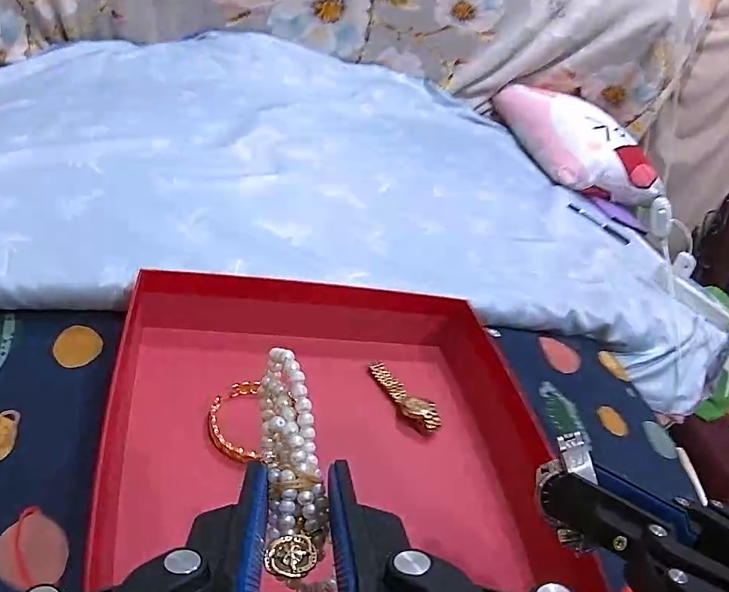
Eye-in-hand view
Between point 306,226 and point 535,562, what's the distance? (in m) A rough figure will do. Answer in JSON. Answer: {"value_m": 0.32}
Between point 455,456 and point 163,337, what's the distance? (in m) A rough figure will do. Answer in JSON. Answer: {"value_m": 0.21}
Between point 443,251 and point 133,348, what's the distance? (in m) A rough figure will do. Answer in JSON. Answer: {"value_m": 0.30}
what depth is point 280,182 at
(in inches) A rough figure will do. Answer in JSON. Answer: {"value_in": 18}
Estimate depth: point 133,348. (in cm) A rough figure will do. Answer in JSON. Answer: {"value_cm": 26}
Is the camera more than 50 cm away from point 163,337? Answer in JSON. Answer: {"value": false}
